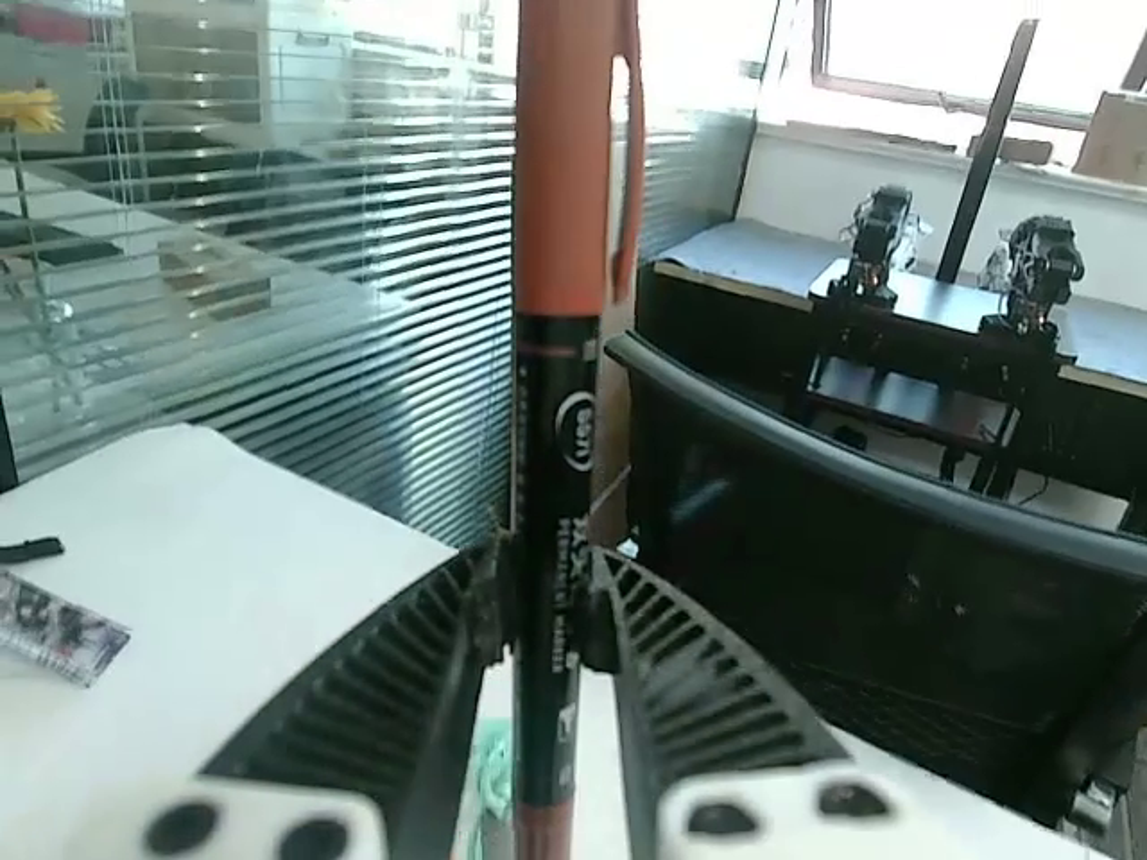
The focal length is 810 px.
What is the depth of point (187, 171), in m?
0.792
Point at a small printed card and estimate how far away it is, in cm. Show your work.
Pixel: (45, 627)
Edge pixels: (37, 662), (66, 601)
Size in the image = sqrt((66 - 37)^2 + (662 - 601)^2) = 68 px
Real size: about 4.7 cm
Depth = focal length * real size / size in the image = 810 * 4.7 / 68 = 56.0 cm
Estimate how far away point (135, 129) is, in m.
0.736
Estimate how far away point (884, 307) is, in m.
1.168
